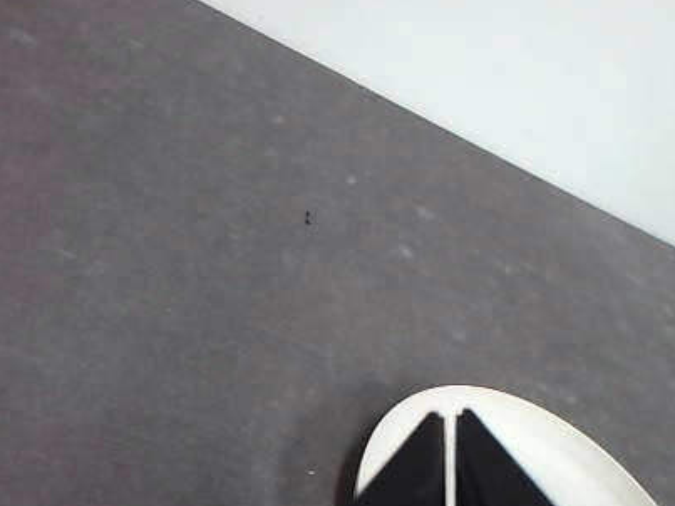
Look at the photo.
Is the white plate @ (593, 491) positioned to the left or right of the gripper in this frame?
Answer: Pretty sure it's right.
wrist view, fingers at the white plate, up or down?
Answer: Shift down, then it points at the white plate.
